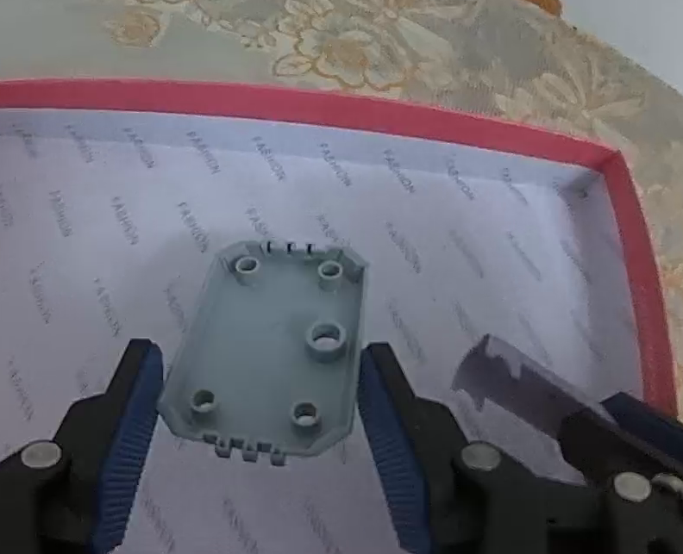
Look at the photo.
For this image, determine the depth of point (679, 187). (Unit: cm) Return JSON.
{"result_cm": 25.5}
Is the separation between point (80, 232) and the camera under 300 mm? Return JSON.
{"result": true}
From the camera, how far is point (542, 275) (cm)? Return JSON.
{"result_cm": 20.8}
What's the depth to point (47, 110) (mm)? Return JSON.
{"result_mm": 182}
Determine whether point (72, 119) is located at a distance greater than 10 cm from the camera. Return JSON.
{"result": true}
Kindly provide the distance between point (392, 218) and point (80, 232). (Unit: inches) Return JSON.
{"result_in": 4.8}
